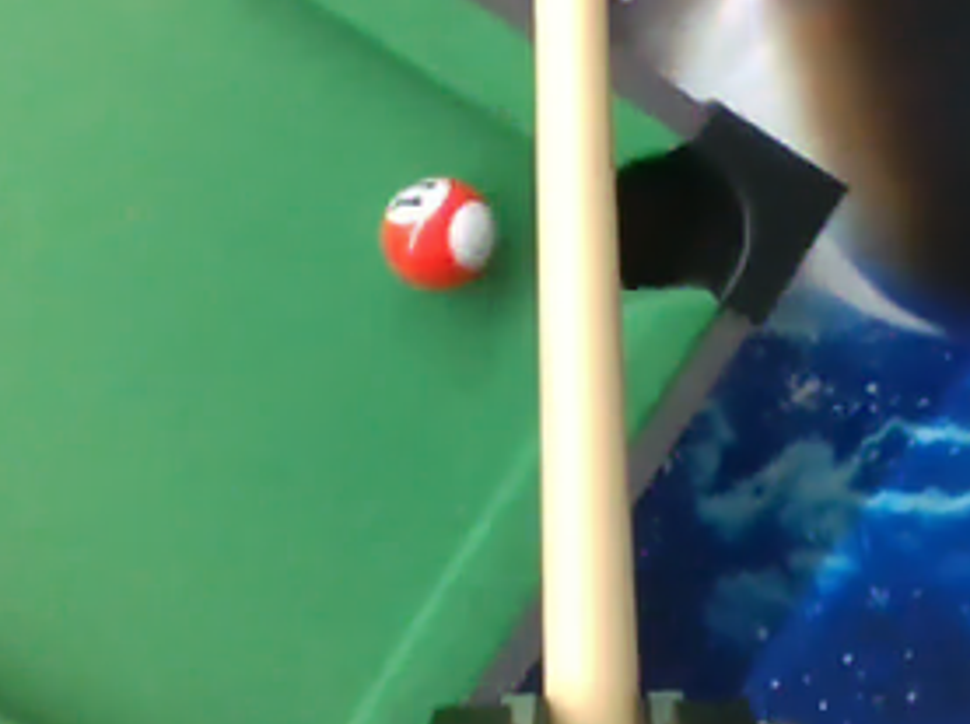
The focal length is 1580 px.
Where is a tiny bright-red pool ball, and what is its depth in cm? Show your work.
Position in the image: (442, 232)
Edge pixels: (383, 234), (495, 234)
Size in pixels = 495 - 383 = 112 px
Real size ≈ 2.4 cm
Distance = focal length · real size / size in pixels = 1580 · 2.4 / 112 = 33.9 cm
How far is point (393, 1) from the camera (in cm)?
34.5
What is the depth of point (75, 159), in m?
0.36
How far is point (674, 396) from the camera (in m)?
0.36
